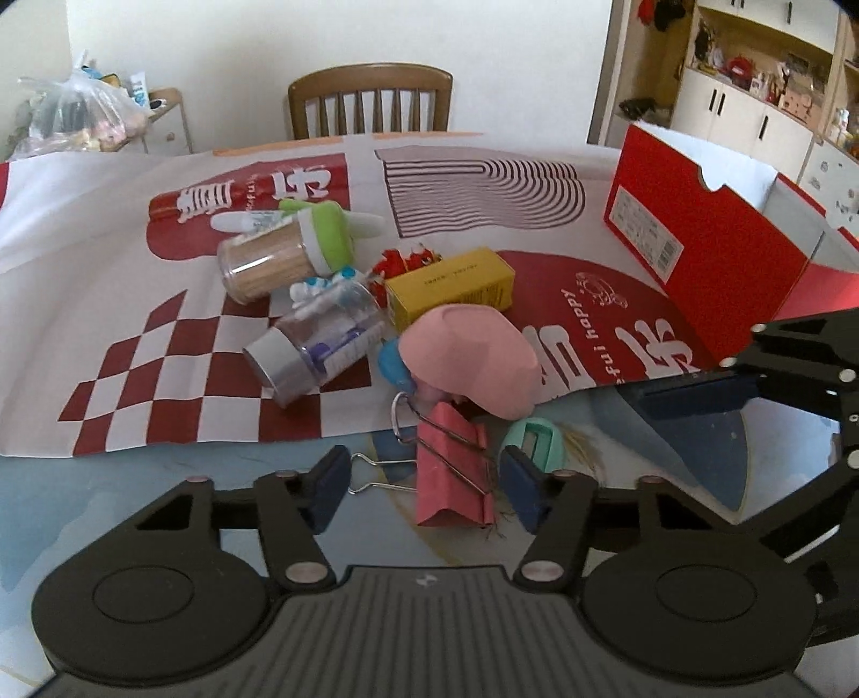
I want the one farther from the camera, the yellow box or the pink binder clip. yellow box
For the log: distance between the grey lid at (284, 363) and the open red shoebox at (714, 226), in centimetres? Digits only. 29.7
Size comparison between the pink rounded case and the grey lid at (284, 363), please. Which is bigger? pink rounded case
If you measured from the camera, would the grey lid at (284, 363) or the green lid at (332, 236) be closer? grey lid
